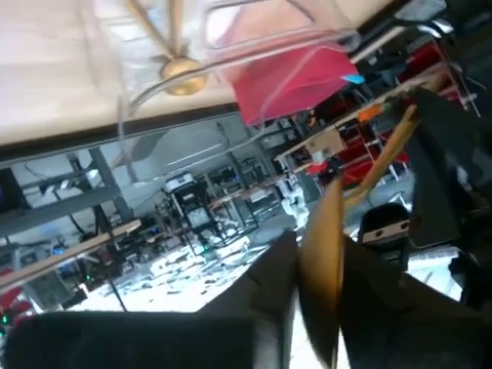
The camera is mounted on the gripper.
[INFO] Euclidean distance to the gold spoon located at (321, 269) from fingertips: 3.1cm
